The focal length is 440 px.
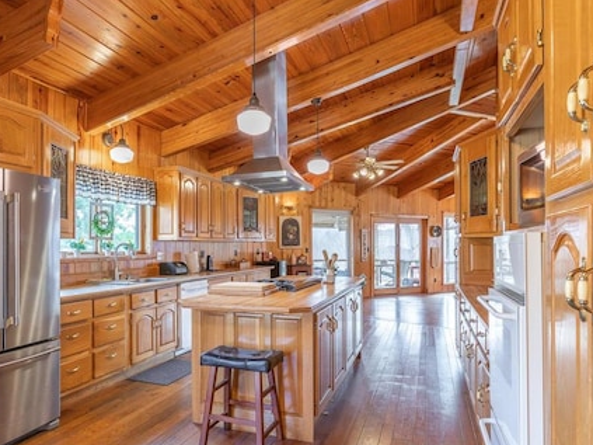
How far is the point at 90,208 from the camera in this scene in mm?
4477

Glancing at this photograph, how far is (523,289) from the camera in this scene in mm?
1563

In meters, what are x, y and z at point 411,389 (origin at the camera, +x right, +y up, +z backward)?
(0.99, -1.45, -3.79)

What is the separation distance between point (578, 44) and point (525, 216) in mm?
1560

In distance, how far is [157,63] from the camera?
3803 mm

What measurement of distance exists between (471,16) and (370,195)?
22.3 feet

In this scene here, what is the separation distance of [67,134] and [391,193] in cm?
819

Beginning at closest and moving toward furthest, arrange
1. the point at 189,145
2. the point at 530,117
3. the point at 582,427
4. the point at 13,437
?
1. the point at 582,427
2. the point at 530,117
3. the point at 13,437
4. the point at 189,145

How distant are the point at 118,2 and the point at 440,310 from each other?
703cm

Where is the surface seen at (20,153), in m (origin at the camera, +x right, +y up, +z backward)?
(-1.86, 0.46, -2.88)

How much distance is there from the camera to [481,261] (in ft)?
14.8

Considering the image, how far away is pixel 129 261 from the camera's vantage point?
4922 millimetres

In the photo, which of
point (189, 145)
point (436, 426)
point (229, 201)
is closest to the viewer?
point (436, 426)

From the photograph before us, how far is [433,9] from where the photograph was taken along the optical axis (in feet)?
12.4

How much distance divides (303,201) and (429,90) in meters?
4.45

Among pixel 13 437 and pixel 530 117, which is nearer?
pixel 530 117

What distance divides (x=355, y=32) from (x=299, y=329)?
8.65 feet

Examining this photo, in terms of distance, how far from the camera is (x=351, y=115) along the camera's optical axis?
5.57 m

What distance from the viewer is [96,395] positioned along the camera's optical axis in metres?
3.57

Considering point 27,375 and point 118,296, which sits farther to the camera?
point 118,296

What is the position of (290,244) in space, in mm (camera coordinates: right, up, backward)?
(-130, -470, -8938)

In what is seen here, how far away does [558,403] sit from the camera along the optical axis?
1.23 meters

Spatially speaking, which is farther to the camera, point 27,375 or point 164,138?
point 164,138
